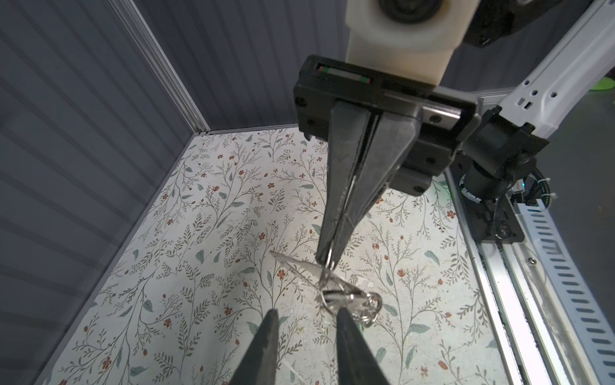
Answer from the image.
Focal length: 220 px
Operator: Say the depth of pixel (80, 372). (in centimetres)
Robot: 36.8 cm
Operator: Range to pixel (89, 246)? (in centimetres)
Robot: 47.8 cm
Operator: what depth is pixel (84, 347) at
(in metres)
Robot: 0.391 m
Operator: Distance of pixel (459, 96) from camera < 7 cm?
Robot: Nope
